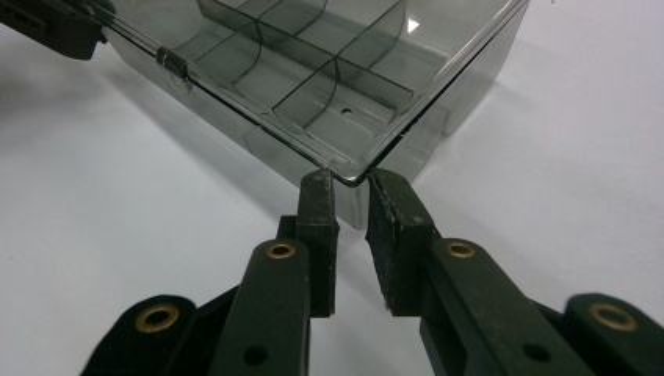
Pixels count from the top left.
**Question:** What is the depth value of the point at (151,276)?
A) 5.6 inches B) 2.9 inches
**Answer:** A

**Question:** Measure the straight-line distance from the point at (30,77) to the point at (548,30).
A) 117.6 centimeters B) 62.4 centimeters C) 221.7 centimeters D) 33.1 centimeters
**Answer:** D

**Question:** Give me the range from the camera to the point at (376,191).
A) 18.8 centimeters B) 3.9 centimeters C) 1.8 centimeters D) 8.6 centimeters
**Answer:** D

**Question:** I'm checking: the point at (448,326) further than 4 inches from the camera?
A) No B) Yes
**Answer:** A

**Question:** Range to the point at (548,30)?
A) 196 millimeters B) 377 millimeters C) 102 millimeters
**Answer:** A

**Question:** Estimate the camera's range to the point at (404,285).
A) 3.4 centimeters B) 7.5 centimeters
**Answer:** B

